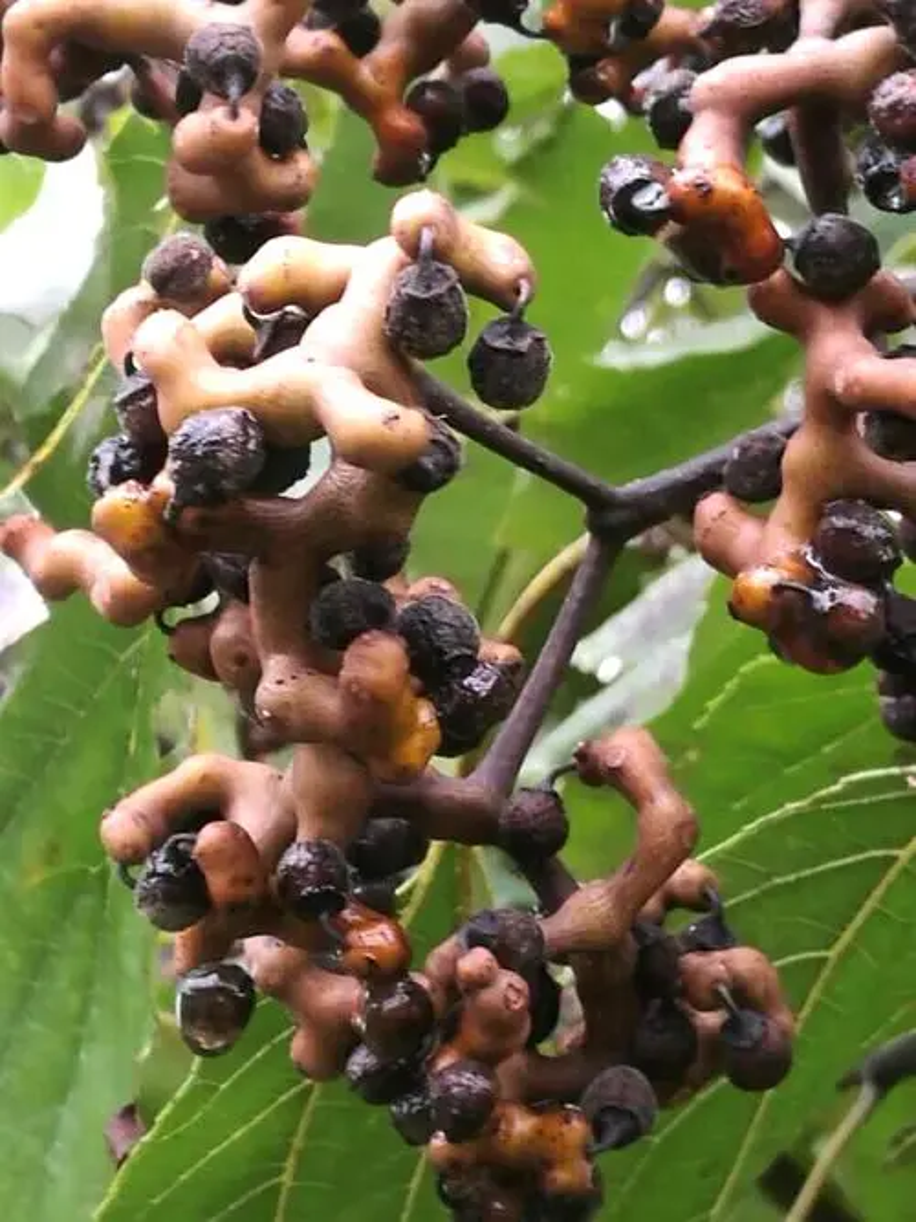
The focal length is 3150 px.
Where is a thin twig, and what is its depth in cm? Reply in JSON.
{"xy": [546, 671], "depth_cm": 25.2}
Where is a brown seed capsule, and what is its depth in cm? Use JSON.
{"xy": [425, 310], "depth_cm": 21.5}
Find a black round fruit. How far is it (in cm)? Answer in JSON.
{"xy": [215, 457], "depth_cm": 20.8}
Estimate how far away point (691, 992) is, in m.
0.245
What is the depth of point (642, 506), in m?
0.258
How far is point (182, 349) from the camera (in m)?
0.216
